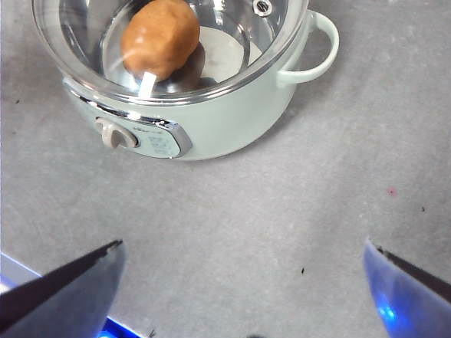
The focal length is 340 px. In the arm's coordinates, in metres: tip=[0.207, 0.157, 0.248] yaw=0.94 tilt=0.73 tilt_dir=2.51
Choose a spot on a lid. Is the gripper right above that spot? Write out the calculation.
Lid: pixel (244, 34)
Where the gripper would land: (248, 288)
Error right in the image ≈ -0.011 m
Error up in the image ≈ 0.289 m
Image right, in the arm's axes = (cos(yaw), sin(yaw)) = (cos(0.94), sin(0.94)) = (0.590, 0.808)
Image up, in the arm's axes = (-sin(yaw), cos(yaw)) = (-0.808, 0.590)
Move = error right * image right + error up * image up = -0.011 * (0.590, 0.808) + 0.289 * (-0.808, 0.590) = (-0.240, 0.162) m
Goal = tip + move = (0.207, 0.157) + (-0.240, 0.162) = (-0.033, 0.319) m
Length of the move = sqrt((-0.240)^2 + 0.162^2) = 0.290 m
Lined up (within 0.02 m)? 0.290 >= 0.02, so no
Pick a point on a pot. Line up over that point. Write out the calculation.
Pot: pixel (232, 88)
Where the gripper would land: (248, 288)
Error right in the image ≈ -0.016 m
Error up in the image ≈ 0.143 m
Image right, in the arm's axes = (cos(yaw), sin(yaw)) = (cos(0.94), sin(0.94)) = (0.590, 0.808)
Image up, in the arm's axes = (-sin(yaw), cos(yaw)) = (-0.808, 0.590)
Move = error right * image right + error up * image up = -0.016 * (0.590, 0.808) + 0.143 * (-0.808, 0.590) = (-0.125, 0.071) m
Goal = tip + move = (0.207, 0.157) + (-0.125, 0.071) = (0.082, 0.228) m
Length of the move = sqrt((-0.125)^2 + 0.071^2) = 0.144 m
Lined up already (within 0.02 m)? 0.144 >= 0.02, so no
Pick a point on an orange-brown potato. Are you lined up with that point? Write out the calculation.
Orange-brown potato: pixel (161, 36)
Where the gripper would land: (248, 288)
Error right in the image ≈ -0.084 m
Error up in the image ≈ 0.216 m
Image right, in the arm's axes = (cos(yaw), sin(yaw)) = (cos(0.94), sin(0.94)) = (0.590, 0.808)
Image up, in the arm's axes = (-sin(yaw), cos(yaw)) = (-0.808, 0.590)
Move = error right * image right + error up * image up = -0.084 * (0.590, 0.808) + 0.216 * (-0.808, 0.590) = (-0.224, 0.060) m
Goal = tip + move = (0.207, 0.157) + (-0.224, 0.060) = (-0.017, 0.217) m
Length of the move = sqrt((-0.224)^2 + 0.060^2) = 0.232 m
Lined up (within 0.02 m)? 0.232 >= 0.02, so no
